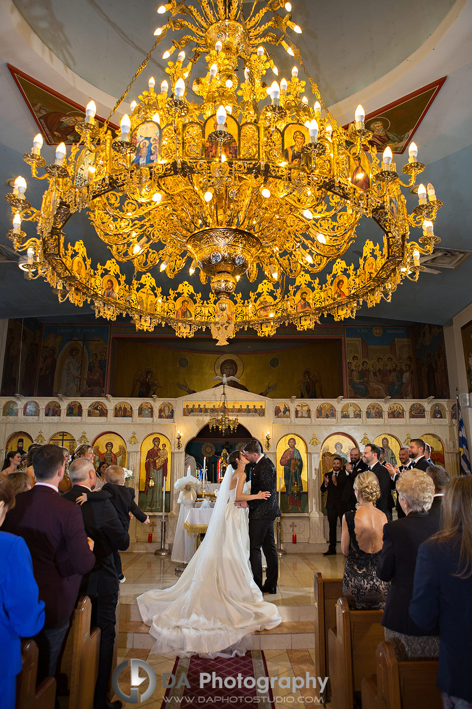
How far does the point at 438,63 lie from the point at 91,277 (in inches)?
187

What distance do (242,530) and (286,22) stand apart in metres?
5.87

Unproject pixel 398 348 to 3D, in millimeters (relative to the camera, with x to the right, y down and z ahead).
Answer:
(5620, -191, 16141)

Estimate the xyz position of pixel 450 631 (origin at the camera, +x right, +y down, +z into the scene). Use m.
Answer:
(0.98, 1.27, 2.13)

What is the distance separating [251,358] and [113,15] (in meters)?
12.8

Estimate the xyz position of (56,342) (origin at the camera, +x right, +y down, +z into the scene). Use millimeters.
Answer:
(-6253, -413, 16219)

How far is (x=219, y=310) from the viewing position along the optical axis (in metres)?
5.28

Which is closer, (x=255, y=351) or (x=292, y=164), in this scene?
(x=292, y=164)

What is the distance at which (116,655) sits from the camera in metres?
4.17

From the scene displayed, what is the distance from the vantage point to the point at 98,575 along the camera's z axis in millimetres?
3908

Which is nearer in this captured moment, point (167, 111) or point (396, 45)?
point (167, 111)

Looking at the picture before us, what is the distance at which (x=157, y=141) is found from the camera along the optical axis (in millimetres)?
3539

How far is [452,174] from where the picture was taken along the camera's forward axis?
7.44m

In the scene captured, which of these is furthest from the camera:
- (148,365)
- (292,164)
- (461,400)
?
(148,365)

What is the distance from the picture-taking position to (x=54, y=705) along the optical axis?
8.76 feet

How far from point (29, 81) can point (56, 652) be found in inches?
242

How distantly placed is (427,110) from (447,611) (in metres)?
6.20

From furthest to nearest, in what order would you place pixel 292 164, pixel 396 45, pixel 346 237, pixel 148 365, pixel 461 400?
pixel 148 365 → pixel 461 400 → pixel 396 45 → pixel 346 237 → pixel 292 164

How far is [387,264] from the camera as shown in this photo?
451 centimetres

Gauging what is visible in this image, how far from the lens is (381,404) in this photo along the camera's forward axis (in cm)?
1370

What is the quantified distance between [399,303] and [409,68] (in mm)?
8189

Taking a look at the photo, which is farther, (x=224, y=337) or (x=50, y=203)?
(x=224, y=337)

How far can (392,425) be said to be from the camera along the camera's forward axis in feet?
44.4
